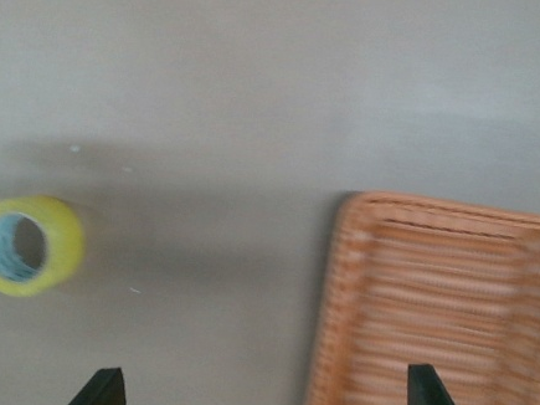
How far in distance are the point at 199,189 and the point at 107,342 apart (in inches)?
8.77

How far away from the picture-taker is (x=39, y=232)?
59.4cm

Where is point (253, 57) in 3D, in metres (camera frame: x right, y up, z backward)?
(-0.018, 0.163, -0.541)

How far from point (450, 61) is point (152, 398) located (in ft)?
1.74

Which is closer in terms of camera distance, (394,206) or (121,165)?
(394,206)

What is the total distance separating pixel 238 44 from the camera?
54.2 cm

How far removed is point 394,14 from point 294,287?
32.7 centimetres

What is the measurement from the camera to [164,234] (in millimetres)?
577

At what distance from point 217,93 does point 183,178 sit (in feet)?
0.35

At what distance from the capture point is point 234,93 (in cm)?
54.8

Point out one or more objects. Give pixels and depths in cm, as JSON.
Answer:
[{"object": "basket", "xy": [443, 334], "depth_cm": 54.0}, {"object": "tape", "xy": [25, 246], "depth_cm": 59.8}]

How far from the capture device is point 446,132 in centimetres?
52.2

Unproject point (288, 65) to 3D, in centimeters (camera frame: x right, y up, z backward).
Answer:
(2.1, 15.4, -53.7)

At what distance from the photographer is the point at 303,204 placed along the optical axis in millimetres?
551

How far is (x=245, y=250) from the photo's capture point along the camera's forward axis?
565mm

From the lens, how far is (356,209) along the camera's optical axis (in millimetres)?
489

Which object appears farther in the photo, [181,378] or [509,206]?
[181,378]

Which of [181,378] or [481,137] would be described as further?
[181,378]
